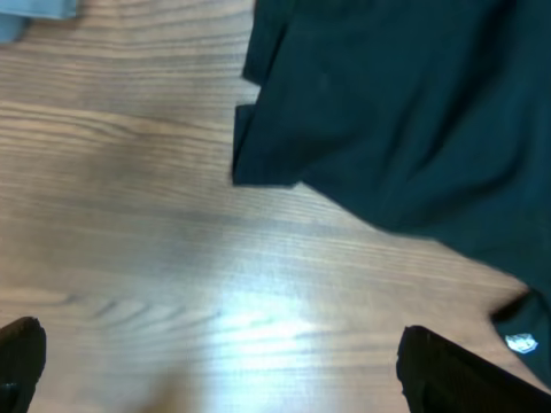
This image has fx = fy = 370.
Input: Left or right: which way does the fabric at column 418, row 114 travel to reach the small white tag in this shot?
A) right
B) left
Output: A
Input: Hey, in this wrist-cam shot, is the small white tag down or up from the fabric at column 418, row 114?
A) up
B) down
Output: B
